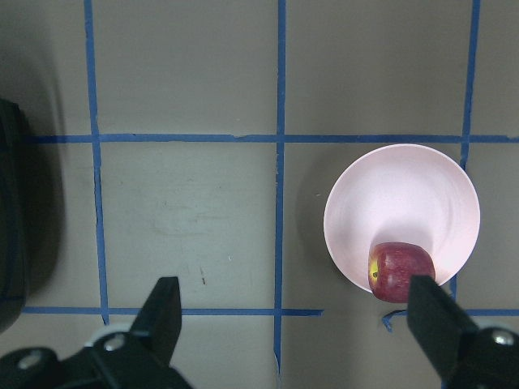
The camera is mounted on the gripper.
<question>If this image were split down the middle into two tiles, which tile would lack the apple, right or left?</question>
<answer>left</answer>
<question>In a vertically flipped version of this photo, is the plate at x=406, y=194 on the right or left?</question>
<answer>right</answer>
